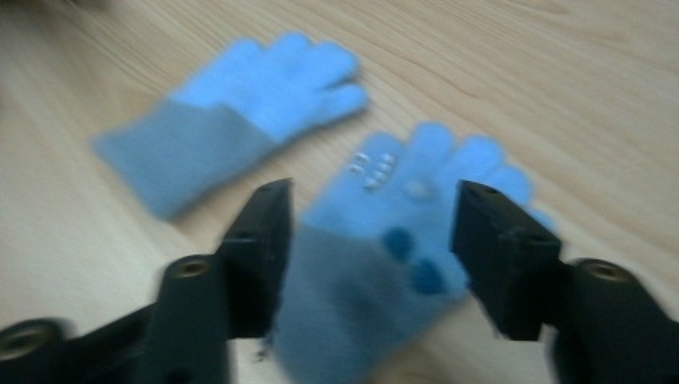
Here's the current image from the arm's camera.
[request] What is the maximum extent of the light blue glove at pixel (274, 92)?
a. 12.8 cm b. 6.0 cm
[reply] a
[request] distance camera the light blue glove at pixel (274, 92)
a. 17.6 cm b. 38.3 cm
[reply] a
